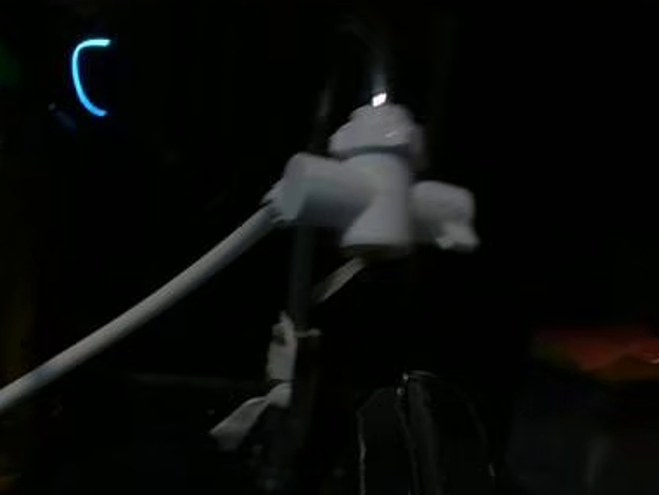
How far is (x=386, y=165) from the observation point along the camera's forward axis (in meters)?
0.281

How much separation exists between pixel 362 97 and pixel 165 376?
0.286m

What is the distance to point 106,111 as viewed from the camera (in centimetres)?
47.6

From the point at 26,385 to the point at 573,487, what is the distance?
375 millimetres

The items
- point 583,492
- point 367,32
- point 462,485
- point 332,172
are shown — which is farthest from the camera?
point 583,492

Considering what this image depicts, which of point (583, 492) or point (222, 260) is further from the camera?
point (583, 492)

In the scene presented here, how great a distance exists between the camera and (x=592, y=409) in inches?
18.44

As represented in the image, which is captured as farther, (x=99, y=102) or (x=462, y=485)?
(x=99, y=102)

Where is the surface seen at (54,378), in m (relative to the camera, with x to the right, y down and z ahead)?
(-0.142, 0.068, 0.358)

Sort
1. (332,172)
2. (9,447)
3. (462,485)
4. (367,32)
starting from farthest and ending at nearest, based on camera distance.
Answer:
(9,447)
(367,32)
(332,172)
(462,485)

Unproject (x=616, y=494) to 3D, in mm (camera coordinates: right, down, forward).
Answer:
(212, 182, 492)

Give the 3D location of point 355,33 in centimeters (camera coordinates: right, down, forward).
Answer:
(1.2, -9.7, 32.3)

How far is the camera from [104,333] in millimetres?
357

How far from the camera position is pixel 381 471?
0.258ft

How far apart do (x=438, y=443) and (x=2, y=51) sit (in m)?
0.406

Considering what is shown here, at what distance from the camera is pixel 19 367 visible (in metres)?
0.412

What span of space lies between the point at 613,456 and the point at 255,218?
1.088ft

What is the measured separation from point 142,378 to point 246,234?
0.223 m

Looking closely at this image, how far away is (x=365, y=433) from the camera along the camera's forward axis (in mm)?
85

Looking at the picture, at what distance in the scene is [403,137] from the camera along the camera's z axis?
28.1cm

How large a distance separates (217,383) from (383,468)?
44.1cm

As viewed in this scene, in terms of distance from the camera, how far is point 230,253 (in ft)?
1.090
